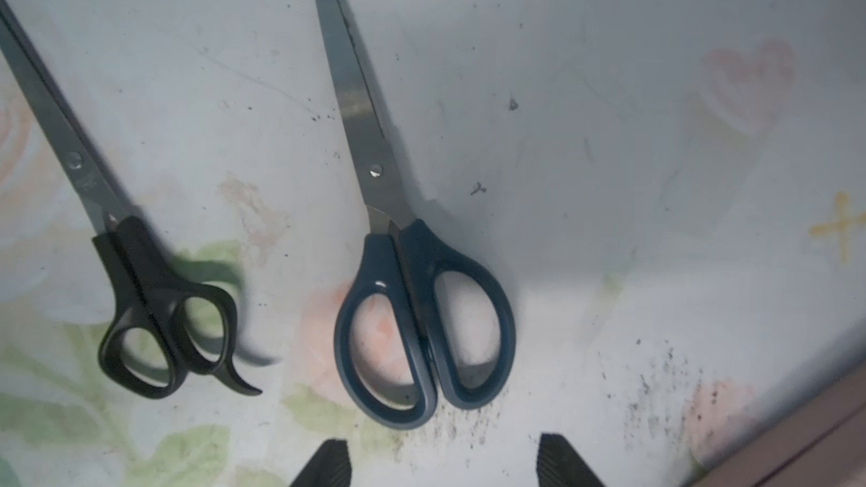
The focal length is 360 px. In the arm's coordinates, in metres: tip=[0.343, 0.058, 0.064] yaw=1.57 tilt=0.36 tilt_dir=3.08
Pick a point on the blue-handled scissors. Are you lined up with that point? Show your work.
Blue-handled scissors: at (404, 301)
Going straight down, the gripper lands at: (430, 371)
Offset right in the picture ≈ -0.010 m
Offset up in the picture ≈ 0.026 m
Picture right, in the arm's axes = (cos(yaw), sin(yaw)) = (cos(1.57), sin(1.57)) = (0.001, 1.000)
Picture up, in the arm's axes = (-sin(yaw), cos(yaw)) = (-1.000, 0.001)
Move = offset right × picture right + offset up × picture up = -0.010 × (0.001, 1.000) + 0.026 × (-1.000, 0.001) = (-0.026, -0.010) m
Goal = tip + move = (0.343, 0.058) + (-0.026, -0.010) = (0.317, 0.048) m
Distance to move = √((-0.026)² + (-0.010)²) = 0.028 m
Lined up (within 0.02 m)? 0.028 ≥ 0.02, so no
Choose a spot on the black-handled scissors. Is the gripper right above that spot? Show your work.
Black-handled scissors: at (136, 267)
Going straight down, the gripper lands at: (430, 371)
Offset right in the picture ≈ -0.108 m
Offset up in the picture ≈ 0.037 m
Picture right, in the arm's axes = (cos(yaw), sin(yaw)) = (cos(1.57), sin(1.57)) = (0.001, 1.000)
Picture up, in the arm's axes = (-sin(yaw), cos(yaw)) = (-1.000, 0.001)
Move = offset right × picture right + offset up × picture up = -0.108 × (0.001, 1.000) + 0.037 × (-1.000, 0.001) = (-0.037, -0.108) m
Goal = tip + move = (0.343, 0.058) + (-0.037, -0.108) = (0.306, -0.050) m
Distance to move = √((-0.037)² + (-0.108)²) = 0.114 m
Lined up (within 0.02 m)? 0.114 ≥ 0.02, so no
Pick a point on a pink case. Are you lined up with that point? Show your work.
Pink case: at (833, 442)
Going straight down, the gripper lands at: (430, 371)
Offset right in the picture ≈ 0.159 m
Offset up in the picture ≈ -0.026 m
Picture right, in the arm's axes = (cos(yaw), sin(yaw)) = (cos(1.57), sin(1.57)) = (0.001, 1.000)
Picture up, in the arm's axes = (-sin(yaw), cos(yaw)) = (-1.000, 0.001)
Move = offset right × picture right + offset up × picture up = 0.159 × (0.001, 1.000) + (-0.026) × (-1.000, 0.001) = (0.026, 0.159) m
Goal = tip + move = (0.343, 0.058) + (0.026, 0.159) = (0.369, 0.217) m
Distance to move = √(0.026² + 0.159²) = 0.161 m
Lined up (within 0.02 m)? 0.161 ≥ 0.02, so no
